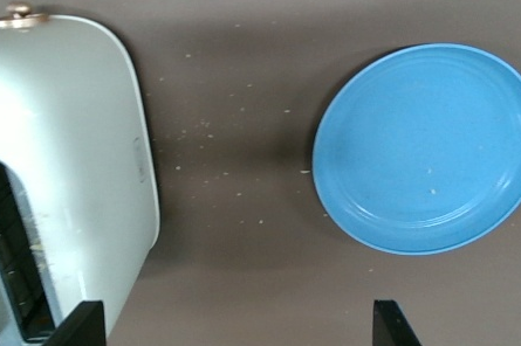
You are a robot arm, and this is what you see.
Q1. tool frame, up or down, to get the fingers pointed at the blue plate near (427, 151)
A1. up

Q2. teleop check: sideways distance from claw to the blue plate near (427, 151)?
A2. 6.0 in right

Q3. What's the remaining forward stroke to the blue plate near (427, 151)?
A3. 9.8 in

